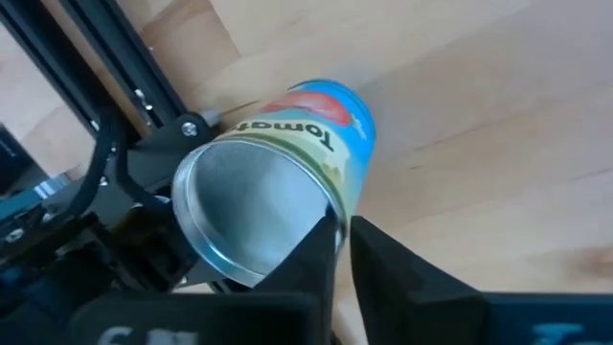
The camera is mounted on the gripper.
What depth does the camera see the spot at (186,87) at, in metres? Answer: Somewhere near 0.215 m.
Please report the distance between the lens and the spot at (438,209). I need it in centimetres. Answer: 20.0 cm or so.
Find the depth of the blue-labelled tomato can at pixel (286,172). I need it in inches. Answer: Looks like 4.8 in.
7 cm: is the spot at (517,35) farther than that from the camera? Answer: Yes.
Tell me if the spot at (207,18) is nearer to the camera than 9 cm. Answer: No.
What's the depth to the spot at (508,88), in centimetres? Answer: That's 15.5 cm.
